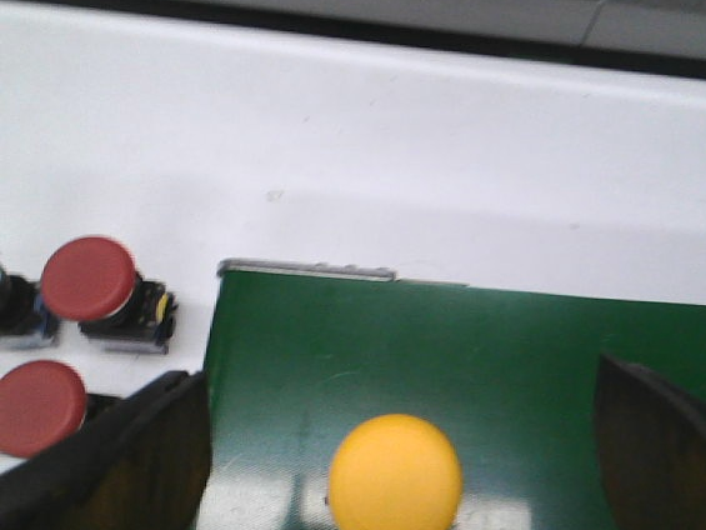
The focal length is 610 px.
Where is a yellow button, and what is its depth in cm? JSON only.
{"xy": [395, 486], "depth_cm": 16.0}
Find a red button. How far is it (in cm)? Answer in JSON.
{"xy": [90, 274], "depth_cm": 25.8}
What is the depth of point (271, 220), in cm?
35.3
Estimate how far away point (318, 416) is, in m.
0.249
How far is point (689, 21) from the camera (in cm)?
36.9
